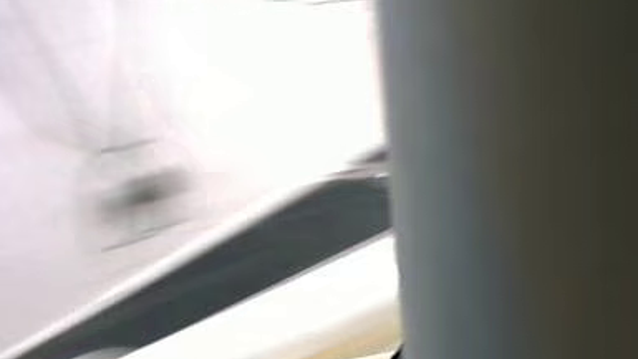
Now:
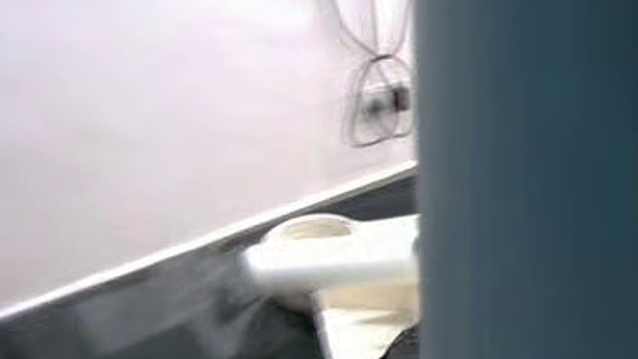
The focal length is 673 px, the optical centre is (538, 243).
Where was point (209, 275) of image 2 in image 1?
out of view
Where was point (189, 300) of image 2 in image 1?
out of view
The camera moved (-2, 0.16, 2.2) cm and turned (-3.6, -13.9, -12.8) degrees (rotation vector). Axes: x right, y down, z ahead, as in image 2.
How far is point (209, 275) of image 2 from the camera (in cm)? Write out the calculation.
Same point in image 1: out of view, so can't triangulate
Depth ≈ 40.0 cm
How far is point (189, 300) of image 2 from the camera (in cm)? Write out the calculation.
Same point in image 1: out of view, so can't triangulate
Depth ≈ 37.9 cm
